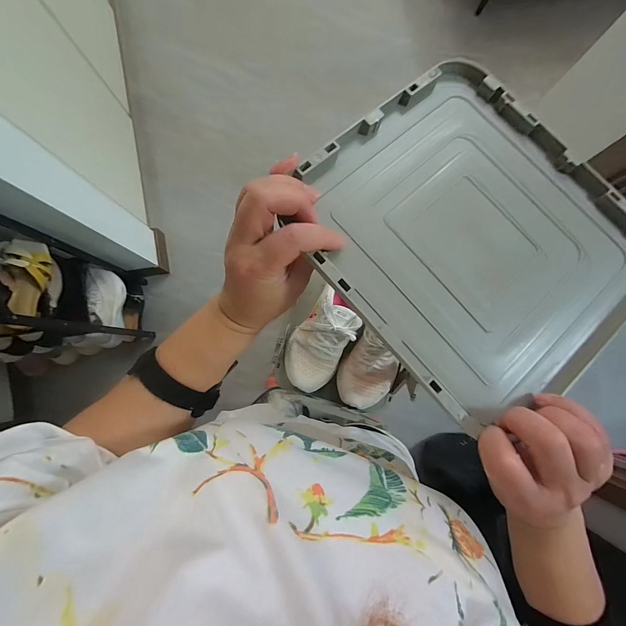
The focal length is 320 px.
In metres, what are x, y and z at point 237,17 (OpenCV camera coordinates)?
(-0.315, -1.227, 1.489)

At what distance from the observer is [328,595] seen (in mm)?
148

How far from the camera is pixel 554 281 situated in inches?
10.41

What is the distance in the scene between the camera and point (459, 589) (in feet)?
0.584

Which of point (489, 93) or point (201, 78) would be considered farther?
point (201, 78)

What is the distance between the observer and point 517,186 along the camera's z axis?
0.905 ft

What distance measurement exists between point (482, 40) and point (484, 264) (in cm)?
158.3

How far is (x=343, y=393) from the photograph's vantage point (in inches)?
22.66

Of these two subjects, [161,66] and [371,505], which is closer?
[371,505]

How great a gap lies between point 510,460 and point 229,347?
0.748 feet

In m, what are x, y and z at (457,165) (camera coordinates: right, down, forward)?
(0.120, -0.120, 0.278)

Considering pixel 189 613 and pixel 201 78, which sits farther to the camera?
pixel 201 78

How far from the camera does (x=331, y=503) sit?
0.201 metres

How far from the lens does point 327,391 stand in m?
0.600

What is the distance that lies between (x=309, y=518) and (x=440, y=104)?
1.124 ft

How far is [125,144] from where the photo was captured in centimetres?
126.0

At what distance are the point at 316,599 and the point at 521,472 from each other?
14.2 centimetres

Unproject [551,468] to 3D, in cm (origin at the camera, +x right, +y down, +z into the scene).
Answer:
(14.5, 9.6, 18.7)

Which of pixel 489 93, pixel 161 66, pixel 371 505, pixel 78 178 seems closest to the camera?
pixel 371 505

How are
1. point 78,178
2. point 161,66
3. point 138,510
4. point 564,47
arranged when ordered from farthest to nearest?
point 161,66, point 564,47, point 78,178, point 138,510

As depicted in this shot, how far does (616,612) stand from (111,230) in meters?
1.534

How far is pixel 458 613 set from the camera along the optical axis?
16.8 cm

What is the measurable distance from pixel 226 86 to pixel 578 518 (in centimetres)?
177.9
